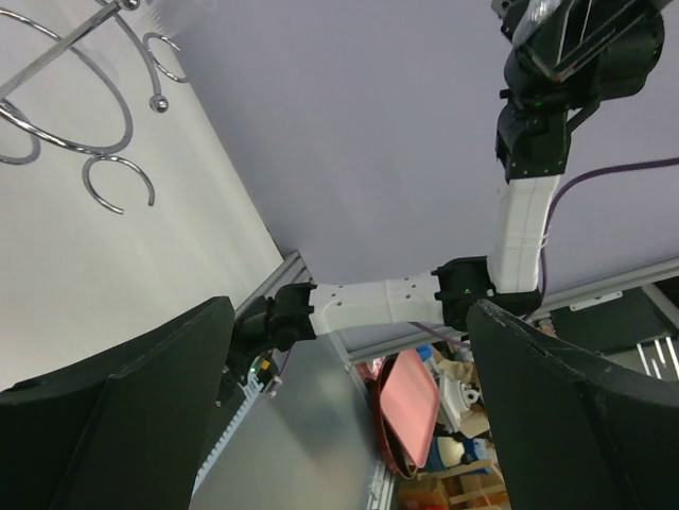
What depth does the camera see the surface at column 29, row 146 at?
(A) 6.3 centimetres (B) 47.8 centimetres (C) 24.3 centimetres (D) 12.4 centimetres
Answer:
(B)
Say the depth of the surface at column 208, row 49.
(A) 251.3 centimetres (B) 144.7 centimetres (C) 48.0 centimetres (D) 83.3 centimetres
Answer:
(D)
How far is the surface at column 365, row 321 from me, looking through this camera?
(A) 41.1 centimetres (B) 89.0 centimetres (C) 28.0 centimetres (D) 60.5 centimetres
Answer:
(D)
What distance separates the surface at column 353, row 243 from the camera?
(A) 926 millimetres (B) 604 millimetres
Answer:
(A)
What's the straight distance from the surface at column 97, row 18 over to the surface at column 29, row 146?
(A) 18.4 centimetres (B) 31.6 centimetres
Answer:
(B)
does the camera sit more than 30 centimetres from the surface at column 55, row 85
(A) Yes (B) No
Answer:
(A)
